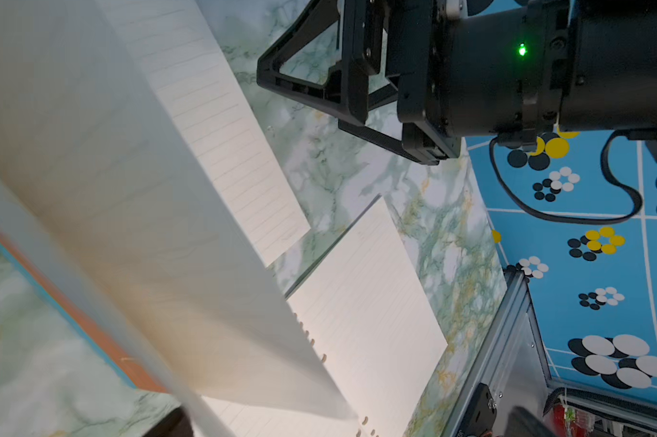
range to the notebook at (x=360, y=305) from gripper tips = 21.5 cm
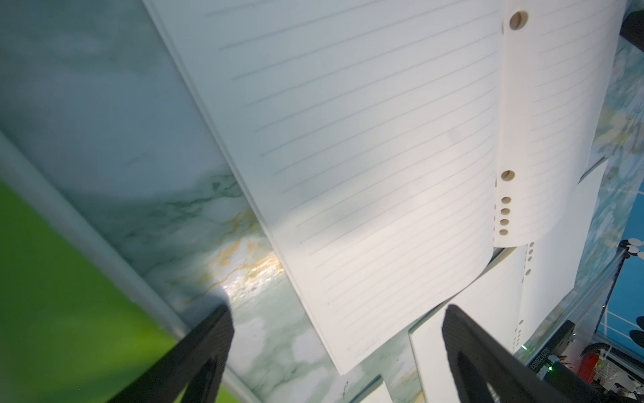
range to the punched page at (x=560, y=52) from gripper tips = 20.0 cm
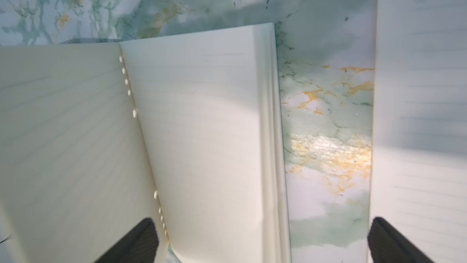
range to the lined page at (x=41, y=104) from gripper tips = 12.0 cm
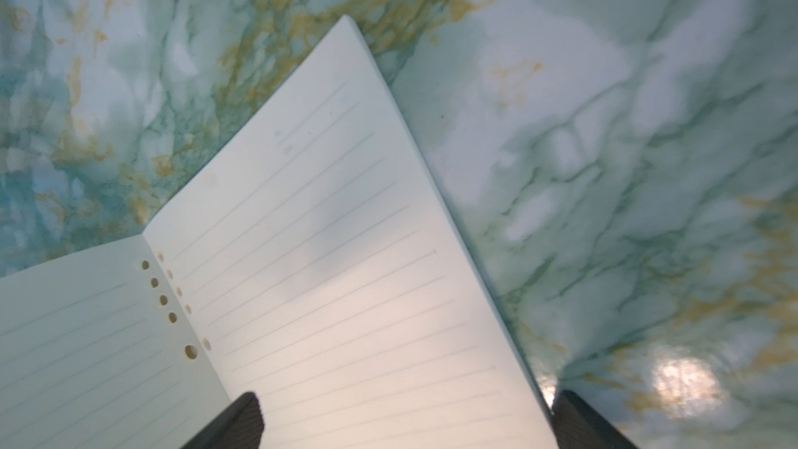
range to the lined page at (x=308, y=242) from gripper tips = 6.4 cm
